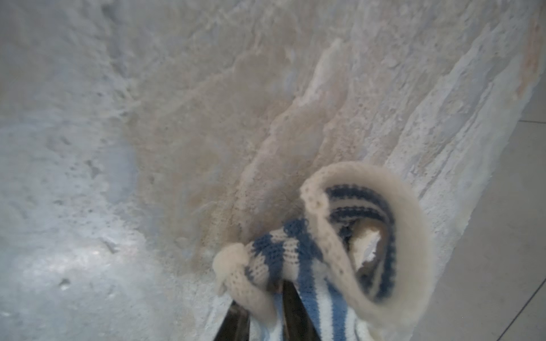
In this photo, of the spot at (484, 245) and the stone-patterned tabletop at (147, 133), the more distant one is the spot at (484, 245).
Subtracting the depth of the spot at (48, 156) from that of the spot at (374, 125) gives 38 mm.
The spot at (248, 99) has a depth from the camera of 71 mm.
